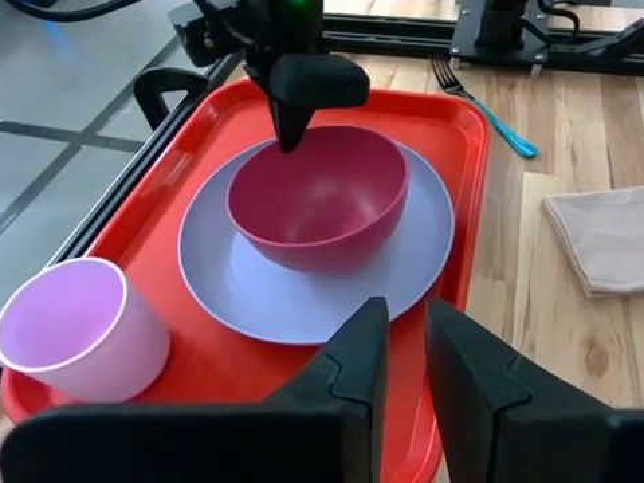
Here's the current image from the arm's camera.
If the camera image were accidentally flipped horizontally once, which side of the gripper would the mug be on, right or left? Right.
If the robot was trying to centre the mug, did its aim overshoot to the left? No.
